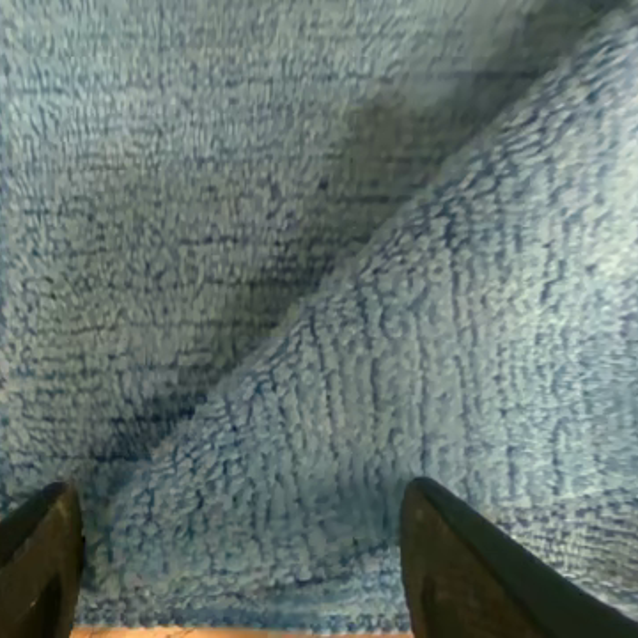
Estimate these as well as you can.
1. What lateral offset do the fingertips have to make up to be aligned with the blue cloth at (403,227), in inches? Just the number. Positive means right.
1.0
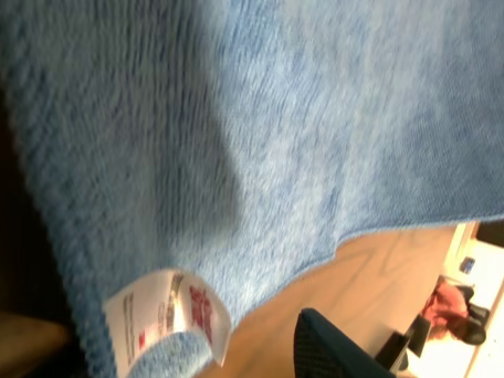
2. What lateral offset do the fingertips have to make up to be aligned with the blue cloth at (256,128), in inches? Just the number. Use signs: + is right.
0.6
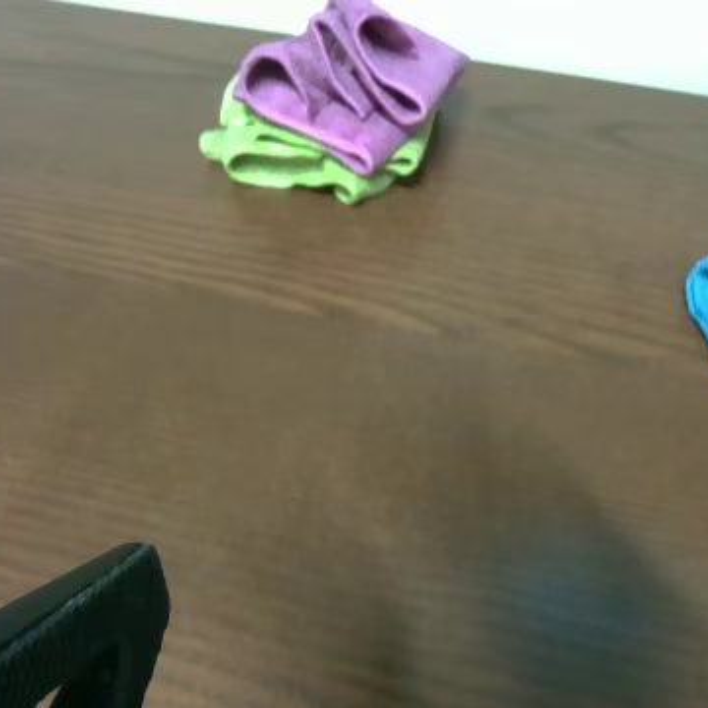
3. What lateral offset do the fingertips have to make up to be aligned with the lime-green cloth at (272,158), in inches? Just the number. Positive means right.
-4.2
